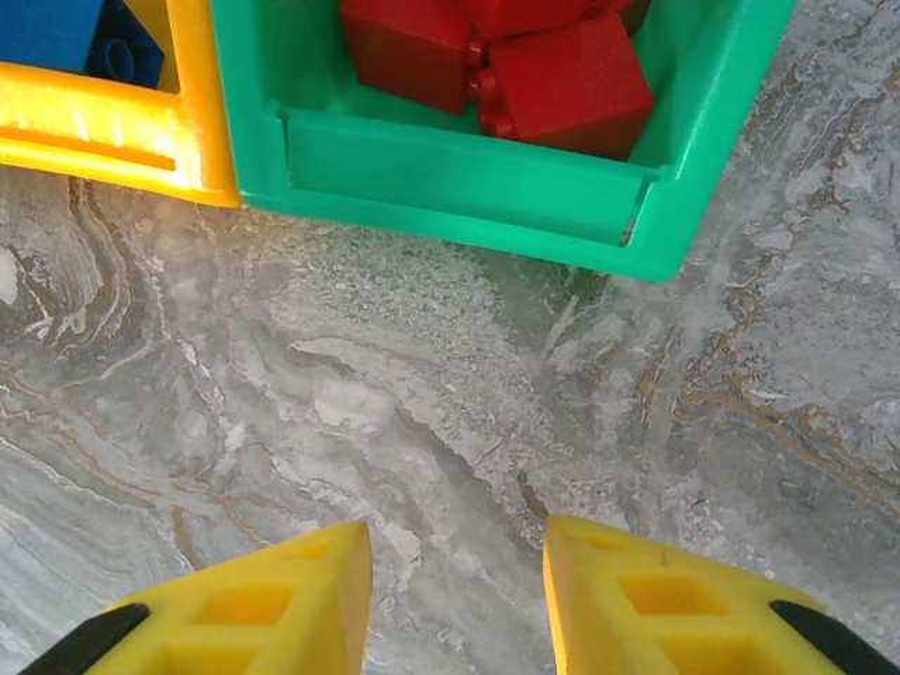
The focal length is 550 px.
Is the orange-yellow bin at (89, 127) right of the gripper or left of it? Hmm, left.
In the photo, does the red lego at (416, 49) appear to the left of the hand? yep
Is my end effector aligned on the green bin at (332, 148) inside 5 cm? nope
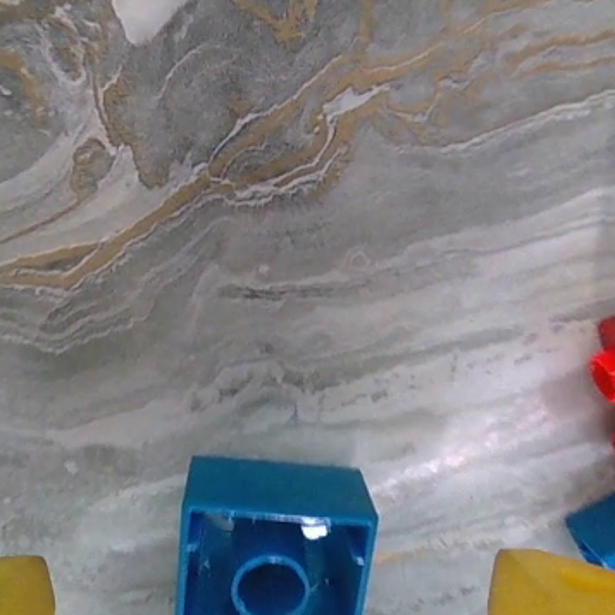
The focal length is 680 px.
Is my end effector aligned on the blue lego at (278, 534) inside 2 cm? yep
